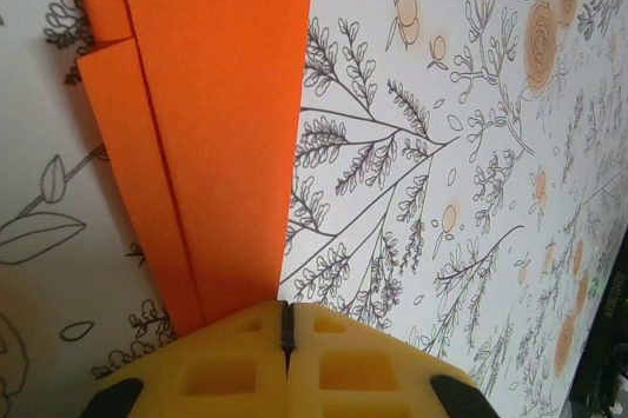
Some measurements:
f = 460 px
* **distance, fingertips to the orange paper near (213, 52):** 6 centimeters
